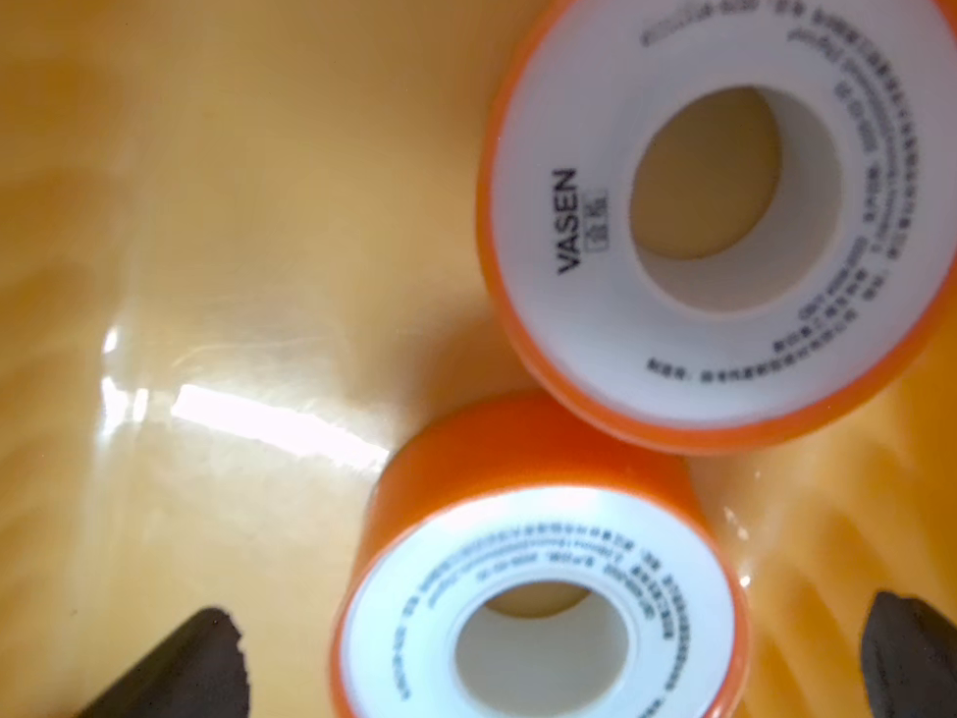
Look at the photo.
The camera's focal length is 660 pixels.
Prompt: Pulling a string tight with the orange-rimmed spool at pixel (714, 353) as the anchor and the orange spool at pixel (505, 717) as the far end, which way does it stretch in the image, left or right?
Response: left

Prompt: After trading the spots of the orange-rimmed spool at pixel (714, 353) and the orange spool at pixel (505, 717), which way would the orange spool at pixel (505, 717) have moved in the picture, left or right?
Response: right

